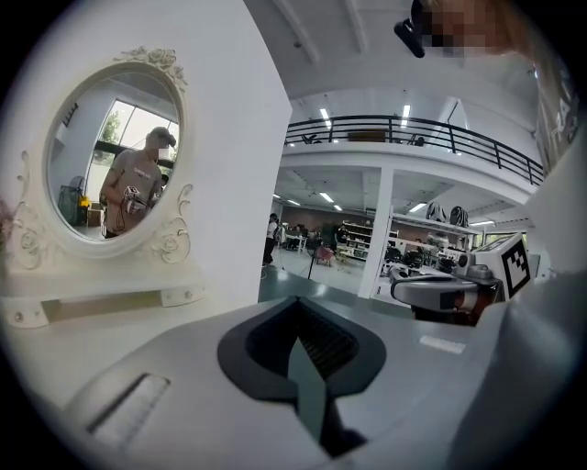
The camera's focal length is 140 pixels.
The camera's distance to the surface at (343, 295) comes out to 2.28 meters.
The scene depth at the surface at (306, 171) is 3.33 meters.
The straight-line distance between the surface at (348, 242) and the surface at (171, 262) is 5.15 meters.
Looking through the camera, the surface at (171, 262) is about 0.41 meters away.
